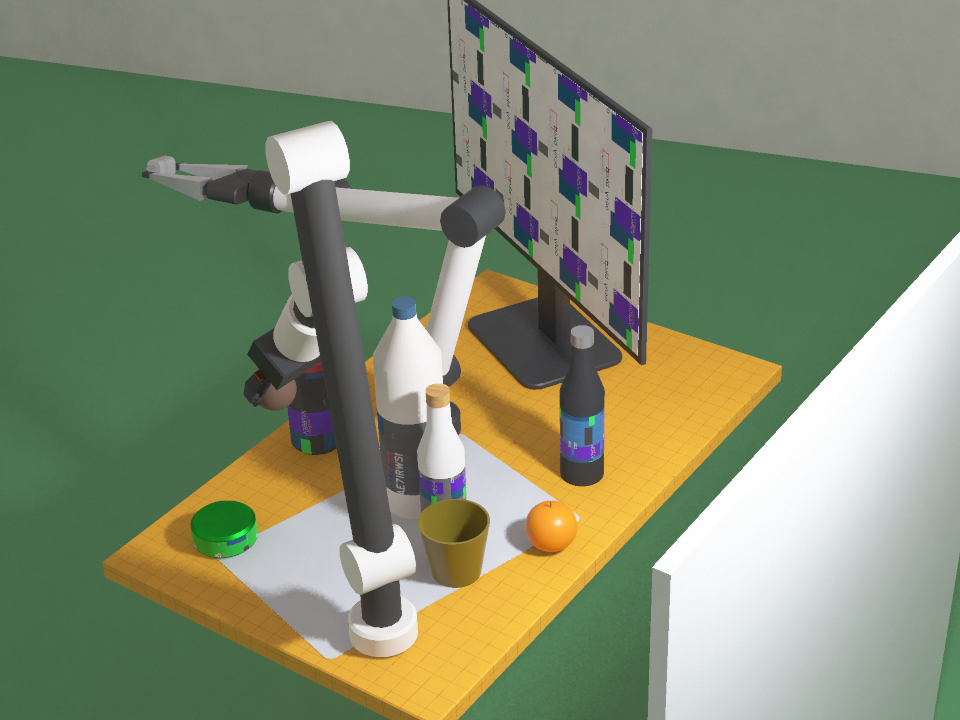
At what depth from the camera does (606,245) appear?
235.1 centimetres

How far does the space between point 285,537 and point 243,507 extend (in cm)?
6.8

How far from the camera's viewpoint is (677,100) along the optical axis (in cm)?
452.8

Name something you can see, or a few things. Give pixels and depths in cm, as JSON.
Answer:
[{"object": "can", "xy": [224, 529], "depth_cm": 223.6}, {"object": "monitor", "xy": [552, 195], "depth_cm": 246.2}]

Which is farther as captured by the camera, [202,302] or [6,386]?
[202,302]

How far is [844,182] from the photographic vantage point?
14.353ft

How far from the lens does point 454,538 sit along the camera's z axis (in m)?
2.218

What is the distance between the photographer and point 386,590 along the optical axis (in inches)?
80.36

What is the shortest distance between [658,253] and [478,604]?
81.76 inches

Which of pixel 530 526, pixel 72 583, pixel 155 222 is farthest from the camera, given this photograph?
pixel 155 222

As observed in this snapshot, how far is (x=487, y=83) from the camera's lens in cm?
255.8

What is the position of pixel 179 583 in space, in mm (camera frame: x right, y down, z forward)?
(-384, 285, 2205)

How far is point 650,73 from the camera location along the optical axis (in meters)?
4.513

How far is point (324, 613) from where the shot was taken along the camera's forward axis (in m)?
2.147

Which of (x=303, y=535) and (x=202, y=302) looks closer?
(x=303, y=535)

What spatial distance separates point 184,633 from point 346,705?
352mm

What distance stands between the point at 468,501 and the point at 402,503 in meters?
0.129

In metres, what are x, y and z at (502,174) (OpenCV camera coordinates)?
(0.034, -0.279, 2.600)
